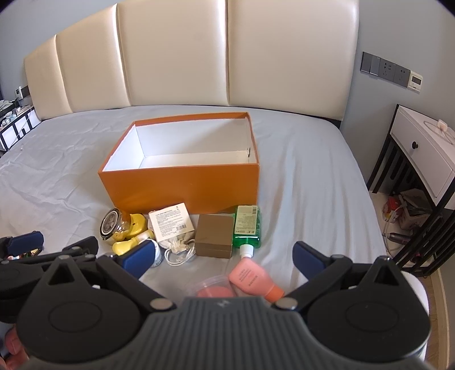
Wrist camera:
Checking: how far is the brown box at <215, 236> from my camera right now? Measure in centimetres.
32.9 cm

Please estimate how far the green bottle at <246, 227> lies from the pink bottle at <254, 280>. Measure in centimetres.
9.6 cm

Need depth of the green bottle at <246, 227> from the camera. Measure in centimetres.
35.3 cm

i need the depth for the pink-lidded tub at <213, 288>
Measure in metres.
0.297 m

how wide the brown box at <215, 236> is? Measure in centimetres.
6.0 cm

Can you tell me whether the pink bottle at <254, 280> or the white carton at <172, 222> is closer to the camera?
the pink bottle

